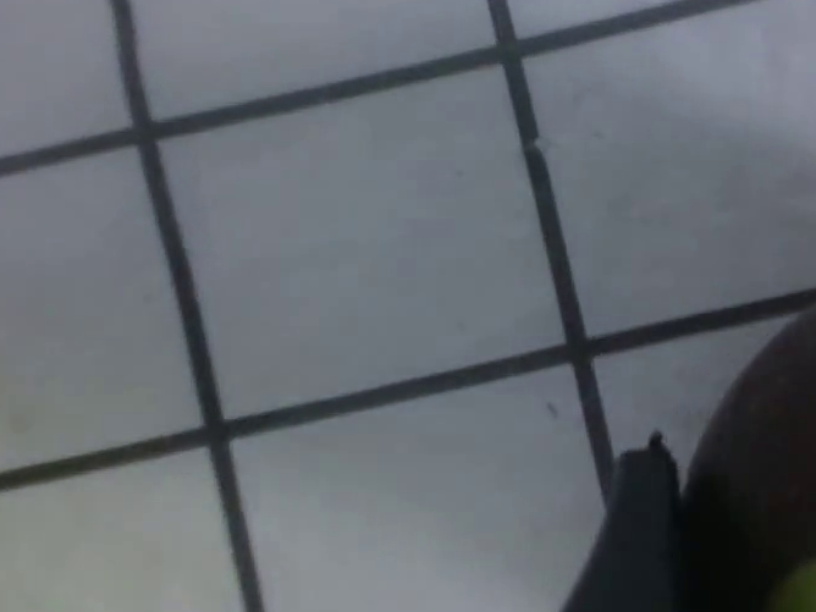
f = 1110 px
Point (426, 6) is 0cm above the table.
